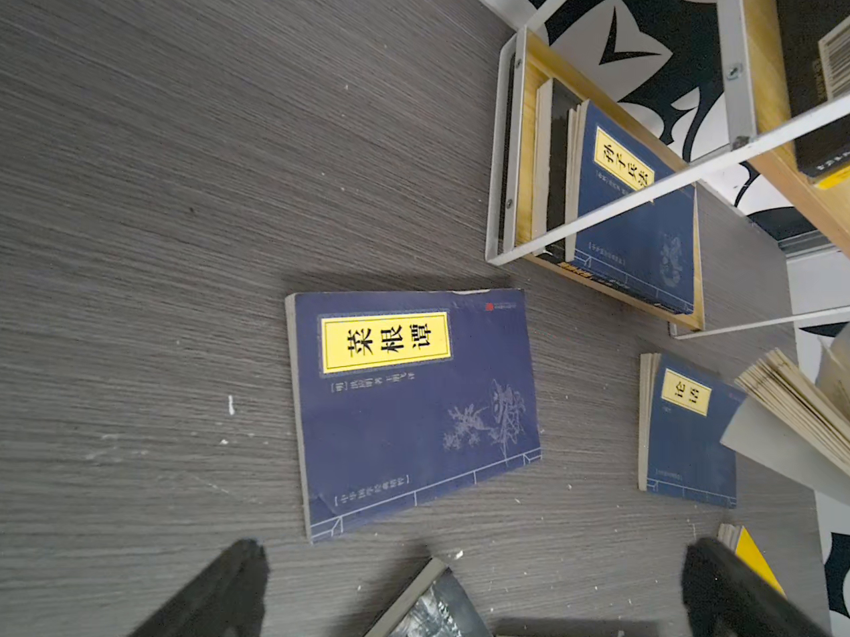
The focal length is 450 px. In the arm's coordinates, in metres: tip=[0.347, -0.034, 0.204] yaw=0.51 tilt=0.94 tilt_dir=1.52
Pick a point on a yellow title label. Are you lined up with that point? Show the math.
Yellow title label: pixel (373, 340)
Spot straight below the gripper: (256, 500)
Error right in the image ≈ 0.055 m
Error up in the image ≈ 0.086 m
Image right, in the arm's axes = (cos(yaw), sin(yaw)) = (cos(0.51), sin(0.51)) = (0.873, 0.488)
Image up, in the arm's axes = (-sin(yaw), cos(yaw)) = (-0.488, 0.873)
Move = error right * image right + error up * image up = 0.055 * (0.873, 0.488) + 0.086 * (-0.488, 0.873) = (0.006, 0.102) m
Target = tip + move = (0.347, -0.034) + (0.006, 0.102) = (0.353, 0.068) m
Length of the move = sqrt(0.006^2 + 0.102^2) = 0.102 m
Lined up (within 0.02 m)? 0.102 >= 0.02, so no
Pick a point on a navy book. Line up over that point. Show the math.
Navy book: pixel (636, 254)
Spot straight below the gripper: (256, 500)
Error right in the image ≈ 0.276 m
Error up in the image ≈ 0.179 m
Image right, in the arm's axes = (cos(yaw), sin(yaw)) = (cos(0.51), sin(0.51)) = (0.873, 0.488)
Image up, in the arm's axes = (-sin(yaw), cos(yaw)) = (-0.488, 0.873)
Move = error right * image right + error up * image up = 0.276 * (0.873, 0.488) + 0.179 * (-0.488, 0.873) = (0.154, 0.291) m
Target = tip + move = (0.347, -0.034) + (0.154, 0.291) = (0.501, 0.257) m
Length of the move = sqrt(0.154^2 + 0.291^2) = 0.329 m
Lined up to begin with (within 0.02 m)? 0.329 >= 0.02, so no
